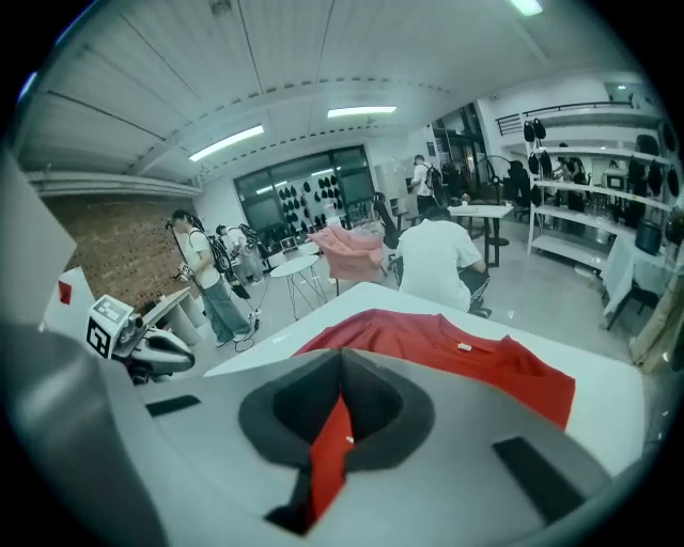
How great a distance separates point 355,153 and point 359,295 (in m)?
4.675

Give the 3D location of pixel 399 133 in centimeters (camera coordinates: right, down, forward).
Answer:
(163.9, -385.1, 353.4)

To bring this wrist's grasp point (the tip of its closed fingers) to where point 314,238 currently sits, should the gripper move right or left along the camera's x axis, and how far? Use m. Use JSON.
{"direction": "left", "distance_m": 0.275}

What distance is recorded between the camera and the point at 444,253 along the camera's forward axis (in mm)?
845

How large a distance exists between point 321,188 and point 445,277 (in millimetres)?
4005

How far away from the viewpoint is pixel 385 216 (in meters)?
2.036

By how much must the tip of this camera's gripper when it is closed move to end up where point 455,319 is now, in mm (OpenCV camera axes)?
(267, 58, 204)

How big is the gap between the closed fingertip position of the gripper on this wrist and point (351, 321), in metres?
0.259

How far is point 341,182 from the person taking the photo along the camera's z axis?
13.174 ft

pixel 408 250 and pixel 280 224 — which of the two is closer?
pixel 408 250

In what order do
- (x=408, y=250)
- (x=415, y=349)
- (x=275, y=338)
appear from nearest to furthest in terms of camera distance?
(x=415, y=349) < (x=275, y=338) < (x=408, y=250)

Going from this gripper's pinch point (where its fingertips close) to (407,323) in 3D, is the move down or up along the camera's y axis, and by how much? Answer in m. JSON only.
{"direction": "down", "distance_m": 0.061}

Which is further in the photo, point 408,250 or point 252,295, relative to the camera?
point 252,295

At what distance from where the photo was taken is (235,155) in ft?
9.021

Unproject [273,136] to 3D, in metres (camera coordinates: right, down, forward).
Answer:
(-1.381, -2.770, 2.595)

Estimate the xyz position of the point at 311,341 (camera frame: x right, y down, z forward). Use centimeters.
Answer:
(-6.1, 14.8, 32.0)

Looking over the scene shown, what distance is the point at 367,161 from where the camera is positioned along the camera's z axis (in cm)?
390.0

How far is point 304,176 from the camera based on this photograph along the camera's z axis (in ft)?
12.412

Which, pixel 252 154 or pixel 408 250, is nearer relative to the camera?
pixel 408 250

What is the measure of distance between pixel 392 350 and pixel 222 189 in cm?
465.6

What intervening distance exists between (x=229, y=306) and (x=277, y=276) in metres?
0.885

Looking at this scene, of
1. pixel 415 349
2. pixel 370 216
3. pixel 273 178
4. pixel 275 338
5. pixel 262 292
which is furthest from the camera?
pixel 370 216

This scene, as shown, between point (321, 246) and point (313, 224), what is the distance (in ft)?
8.925

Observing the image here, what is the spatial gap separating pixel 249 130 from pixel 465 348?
292.7cm

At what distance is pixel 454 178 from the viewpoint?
4026mm

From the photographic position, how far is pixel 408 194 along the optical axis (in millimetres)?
3726

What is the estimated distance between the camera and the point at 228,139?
159.7cm
